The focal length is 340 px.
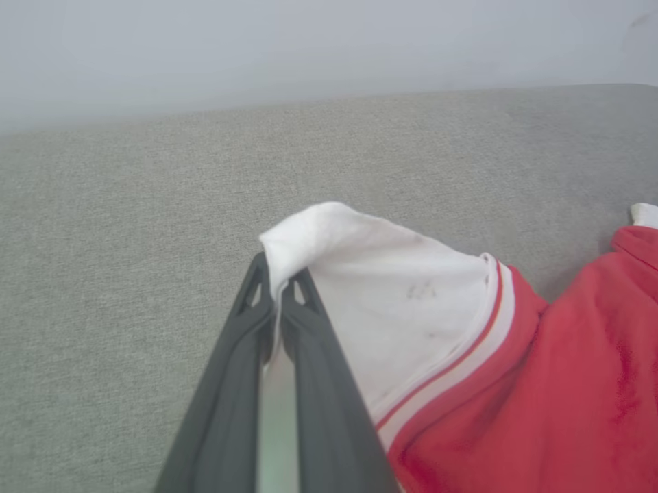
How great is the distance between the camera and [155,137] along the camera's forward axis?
1.014 feet

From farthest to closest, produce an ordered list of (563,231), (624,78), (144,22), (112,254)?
1. (624,78)
2. (144,22)
3. (563,231)
4. (112,254)

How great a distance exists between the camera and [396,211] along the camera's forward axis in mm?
276

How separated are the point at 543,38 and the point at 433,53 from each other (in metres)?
0.208

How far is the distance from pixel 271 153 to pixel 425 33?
375 mm

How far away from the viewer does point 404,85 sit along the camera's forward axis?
0.576 meters

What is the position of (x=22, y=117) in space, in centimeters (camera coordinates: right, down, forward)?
(-44.1, -18.7, 42.3)

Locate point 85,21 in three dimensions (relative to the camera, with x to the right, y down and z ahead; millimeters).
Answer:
(-293, -273, 358)

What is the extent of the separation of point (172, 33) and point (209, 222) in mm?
319

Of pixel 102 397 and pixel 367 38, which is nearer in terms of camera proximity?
pixel 102 397

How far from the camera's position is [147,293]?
8.34 inches

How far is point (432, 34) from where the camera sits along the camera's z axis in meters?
0.515

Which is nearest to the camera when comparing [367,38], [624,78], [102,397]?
[102,397]

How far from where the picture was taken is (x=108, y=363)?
0.609 feet

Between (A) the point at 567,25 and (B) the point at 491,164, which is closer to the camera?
(B) the point at 491,164

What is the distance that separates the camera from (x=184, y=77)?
0.450 metres

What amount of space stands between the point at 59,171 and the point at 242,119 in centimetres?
17.7

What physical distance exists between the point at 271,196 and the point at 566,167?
0.937 ft

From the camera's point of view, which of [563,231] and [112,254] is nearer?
[112,254]

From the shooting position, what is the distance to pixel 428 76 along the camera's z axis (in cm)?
57.6

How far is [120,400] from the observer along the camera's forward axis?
177 mm

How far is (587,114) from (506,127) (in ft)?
0.414

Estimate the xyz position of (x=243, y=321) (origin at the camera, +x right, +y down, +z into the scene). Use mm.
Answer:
(-20, 17, 76)
